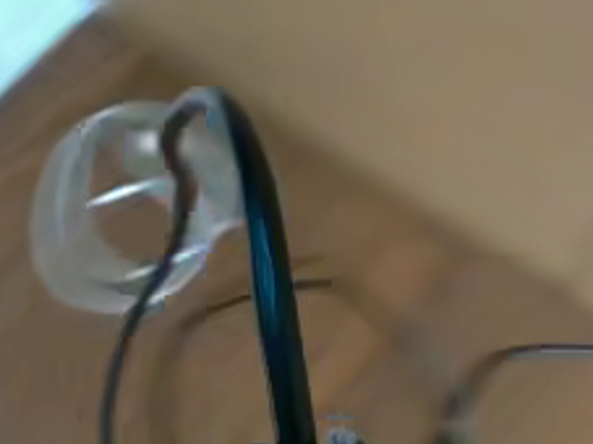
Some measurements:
Question: Estimate the distance from the camera to the surface at [210, 385]. [inches] A rough figure will do. Leave out the unit.
Answer: 21

Question: What's the camera depth reading for the surface at [259, 79] in inches? A rough figure will do. Leave out the unit.
Answer: 23

Question: So how far is the surface at [215, 257] from the surface at [259, 79] in inches? A rough figure will do. Leave out the unit.
Answer: 5

Question: How far is the surface at [427, 377] from me, looking through this camera in inches? A rough figure will do. Leave out the unit.
Answer: 21

Question: Say how far the surface at [124, 275] is from the surface at [427, 377]. [inches] A rough figure will do. Leave out the unit.
Answer: 8

Question: Depth reading at the surface at [476, 231] in inches? A rough figure will do. Leave out the unit.
Answer: 22

